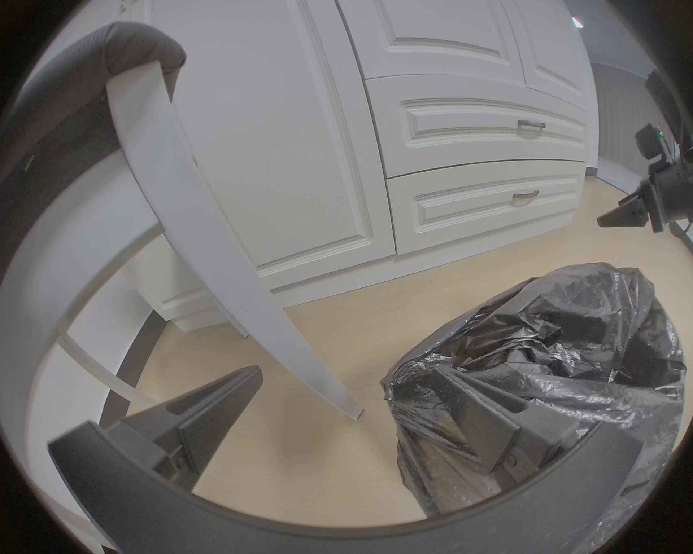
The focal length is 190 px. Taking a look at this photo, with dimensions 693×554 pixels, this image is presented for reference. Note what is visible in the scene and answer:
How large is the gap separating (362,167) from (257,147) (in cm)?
19.2

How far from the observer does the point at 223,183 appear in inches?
11.56

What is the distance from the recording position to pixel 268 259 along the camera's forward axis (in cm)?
40.8

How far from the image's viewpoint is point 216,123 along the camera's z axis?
225 millimetres

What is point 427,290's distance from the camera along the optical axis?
0.437 m

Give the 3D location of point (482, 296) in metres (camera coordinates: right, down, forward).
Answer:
(0.318, 0.045, 0.376)

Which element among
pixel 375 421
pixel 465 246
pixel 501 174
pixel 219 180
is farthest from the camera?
pixel 465 246

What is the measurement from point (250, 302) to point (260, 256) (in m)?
0.344

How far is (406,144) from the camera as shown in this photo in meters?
0.287

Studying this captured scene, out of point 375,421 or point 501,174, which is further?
point 501,174

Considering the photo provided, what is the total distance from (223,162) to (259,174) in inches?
2.97

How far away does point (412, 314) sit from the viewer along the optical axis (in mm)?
401

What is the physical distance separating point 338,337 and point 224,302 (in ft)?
1.145

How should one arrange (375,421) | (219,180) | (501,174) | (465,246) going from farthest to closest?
(465,246), (501,174), (219,180), (375,421)

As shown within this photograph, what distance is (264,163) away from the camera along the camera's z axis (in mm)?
286

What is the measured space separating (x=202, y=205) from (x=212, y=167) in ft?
1.075

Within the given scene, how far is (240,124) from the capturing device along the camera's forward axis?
0.236 m

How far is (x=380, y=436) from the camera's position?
0.776 feet

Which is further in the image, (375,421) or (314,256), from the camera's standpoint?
(314,256)

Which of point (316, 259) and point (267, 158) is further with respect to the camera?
point (316, 259)

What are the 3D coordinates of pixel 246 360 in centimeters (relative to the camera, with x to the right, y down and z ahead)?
(-25.2, 21.1, 41.6)

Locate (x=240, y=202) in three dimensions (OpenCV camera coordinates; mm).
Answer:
(-205, -147, 322)

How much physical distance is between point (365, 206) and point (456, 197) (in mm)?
210
